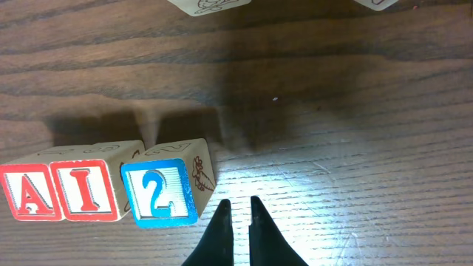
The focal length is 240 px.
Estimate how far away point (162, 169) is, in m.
0.098
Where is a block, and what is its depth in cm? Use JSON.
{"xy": [168, 174], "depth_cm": 9.8}
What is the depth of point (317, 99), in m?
0.109
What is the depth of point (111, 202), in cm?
10.4
